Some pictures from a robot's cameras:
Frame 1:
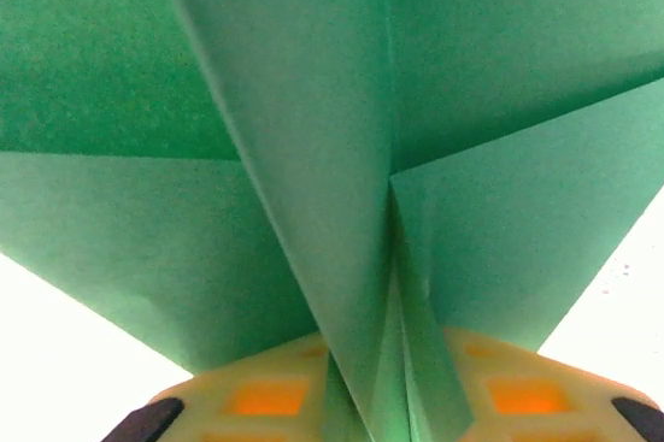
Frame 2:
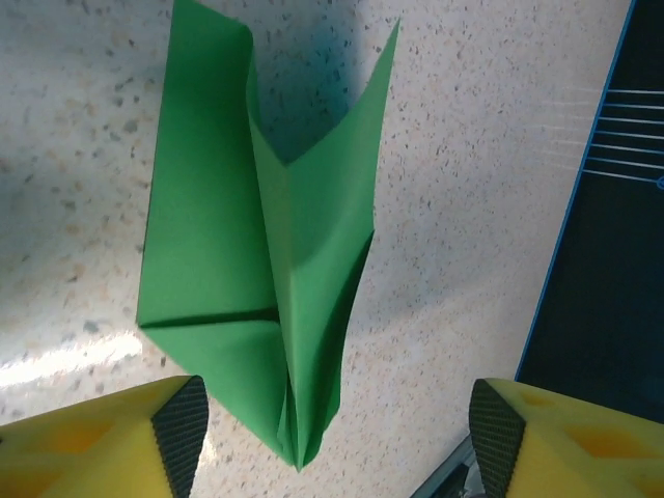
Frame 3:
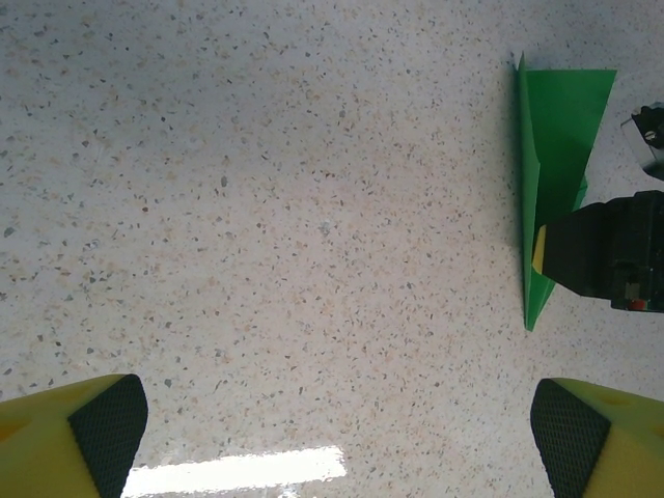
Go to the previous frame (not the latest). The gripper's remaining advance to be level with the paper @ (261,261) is 3 inches.
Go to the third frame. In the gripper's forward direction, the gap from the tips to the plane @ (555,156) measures 10 inches.
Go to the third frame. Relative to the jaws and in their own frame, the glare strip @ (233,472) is 2 inches to the left, 5 inches down and 3 inches forward.
